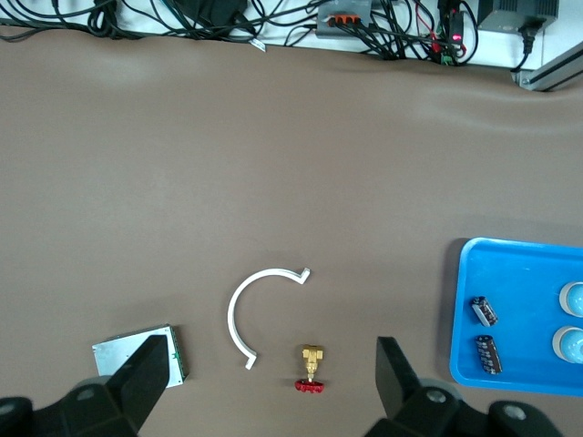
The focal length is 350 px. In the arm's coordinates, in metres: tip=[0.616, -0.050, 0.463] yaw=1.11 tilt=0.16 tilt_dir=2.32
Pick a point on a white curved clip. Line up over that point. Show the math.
White curved clip: pixel (271, 272)
Going straight down, the gripper lands at: (274, 275)
Error right in the picture ≈ -0.005 m
Error up in the picture ≈ 0.004 m
Picture right, in the arm's axes = (cos(yaw), sin(yaw)) = (cos(1.11), sin(1.11)) = (0.445, 0.896)
Picture up, in the arm's axes = (-sin(yaw), cos(yaw)) = (-0.896, 0.445)
Move = error right × picture right + error up × picture up = -0.005 × (0.445, 0.896) + 0.004 × (-0.896, 0.445) = (-0.006, -0.003) m
New position = tip + move = (0.616, -0.050) + (-0.006, -0.003) = (0.610, -0.053) m
Distance to move = √((-0.006)² + (-0.003)²) = 0.007 m
Already lined up (within 0.02 m)? 0.007 < 0.02, so yes
